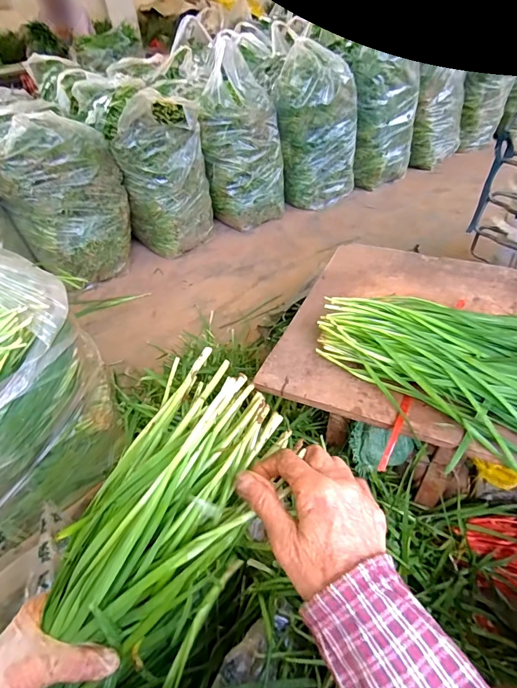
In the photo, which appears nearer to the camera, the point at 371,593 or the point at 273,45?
the point at 371,593

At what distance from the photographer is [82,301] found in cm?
133.1

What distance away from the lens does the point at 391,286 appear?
700 millimetres

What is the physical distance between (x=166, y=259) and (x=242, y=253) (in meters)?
0.28

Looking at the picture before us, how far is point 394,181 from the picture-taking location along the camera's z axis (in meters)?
1.86

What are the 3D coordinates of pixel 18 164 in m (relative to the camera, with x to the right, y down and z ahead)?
(-0.668, -0.500, 1.120)

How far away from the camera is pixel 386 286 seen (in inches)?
27.45

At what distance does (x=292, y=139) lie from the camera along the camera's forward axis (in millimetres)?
1524

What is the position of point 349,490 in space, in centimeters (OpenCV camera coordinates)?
(6.4, 10.4, 28.4)

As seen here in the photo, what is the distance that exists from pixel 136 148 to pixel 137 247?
0.38 meters

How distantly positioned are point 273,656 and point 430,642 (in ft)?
1.17

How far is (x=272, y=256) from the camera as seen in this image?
57.98 inches

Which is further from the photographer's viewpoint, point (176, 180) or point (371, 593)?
point (176, 180)

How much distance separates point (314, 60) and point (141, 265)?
945mm

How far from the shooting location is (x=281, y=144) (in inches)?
59.76

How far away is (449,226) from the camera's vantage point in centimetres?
158.1

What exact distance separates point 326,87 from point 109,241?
0.94 m

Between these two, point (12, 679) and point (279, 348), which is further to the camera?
point (279, 348)

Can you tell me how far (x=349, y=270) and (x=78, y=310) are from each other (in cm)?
92.4

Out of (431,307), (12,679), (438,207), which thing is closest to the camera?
(12,679)

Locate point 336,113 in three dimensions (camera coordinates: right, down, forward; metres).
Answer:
(0.291, -0.865, 1.507)

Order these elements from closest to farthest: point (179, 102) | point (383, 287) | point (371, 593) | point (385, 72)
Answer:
point (371, 593), point (383, 287), point (179, 102), point (385, 72)

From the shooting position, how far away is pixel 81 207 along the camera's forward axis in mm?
1244
